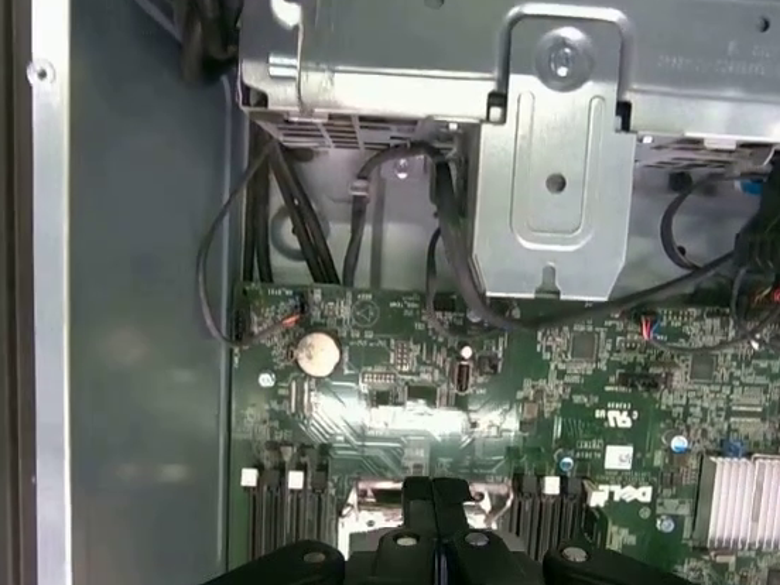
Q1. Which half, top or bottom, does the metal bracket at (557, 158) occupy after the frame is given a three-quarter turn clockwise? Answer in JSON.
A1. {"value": "top"}

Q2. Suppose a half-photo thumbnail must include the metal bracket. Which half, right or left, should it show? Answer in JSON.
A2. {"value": "right"}

